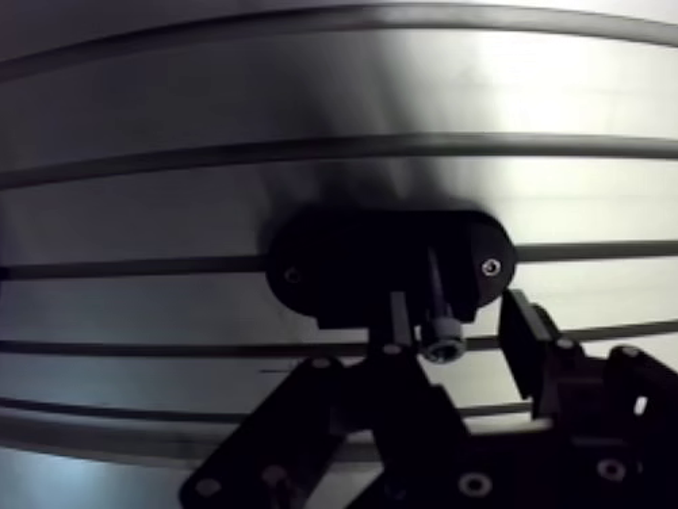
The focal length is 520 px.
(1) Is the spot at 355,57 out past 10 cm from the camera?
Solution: yes
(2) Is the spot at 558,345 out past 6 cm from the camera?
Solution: yes
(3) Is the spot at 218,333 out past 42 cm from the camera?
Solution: no
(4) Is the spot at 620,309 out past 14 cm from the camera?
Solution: yes
